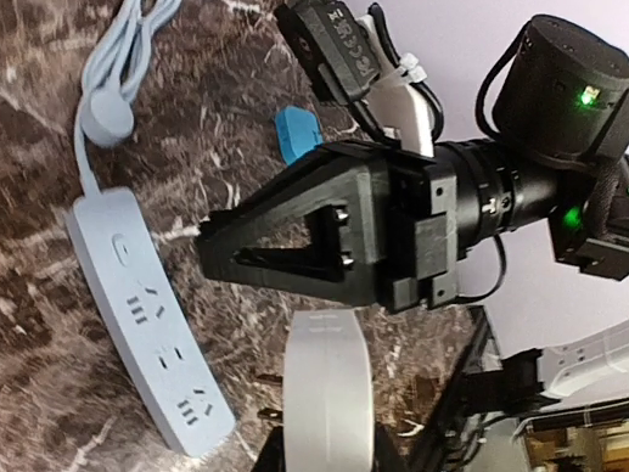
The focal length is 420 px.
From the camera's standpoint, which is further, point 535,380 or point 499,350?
point 499,350

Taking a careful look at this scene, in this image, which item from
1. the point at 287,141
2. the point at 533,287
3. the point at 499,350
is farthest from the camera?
the point at 499,350

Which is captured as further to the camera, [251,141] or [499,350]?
[499,350]

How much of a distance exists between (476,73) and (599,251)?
0.521 meters

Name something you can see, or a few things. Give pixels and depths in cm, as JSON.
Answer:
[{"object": "strip", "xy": [153, 329], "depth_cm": 23.5}, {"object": "plug", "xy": [327, 395], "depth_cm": 7.3}]

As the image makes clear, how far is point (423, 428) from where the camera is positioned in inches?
18.68

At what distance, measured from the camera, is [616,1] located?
45.3cm

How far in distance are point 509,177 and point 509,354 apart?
0.662 m

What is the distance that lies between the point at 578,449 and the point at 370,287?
3.873 meters

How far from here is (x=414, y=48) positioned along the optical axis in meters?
0.667

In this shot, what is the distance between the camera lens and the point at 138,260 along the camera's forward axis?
9.39 inches

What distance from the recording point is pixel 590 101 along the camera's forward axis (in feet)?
0.495

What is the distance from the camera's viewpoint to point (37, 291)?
0.684 feet

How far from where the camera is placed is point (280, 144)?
414 mm

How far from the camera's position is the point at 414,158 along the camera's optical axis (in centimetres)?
17.2

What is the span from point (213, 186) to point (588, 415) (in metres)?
0.791

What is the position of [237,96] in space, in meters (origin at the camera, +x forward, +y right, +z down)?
(0.387, -0.075, -0.135)

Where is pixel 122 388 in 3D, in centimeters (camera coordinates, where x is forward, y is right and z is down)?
(23.3, -12.1, 9.7)
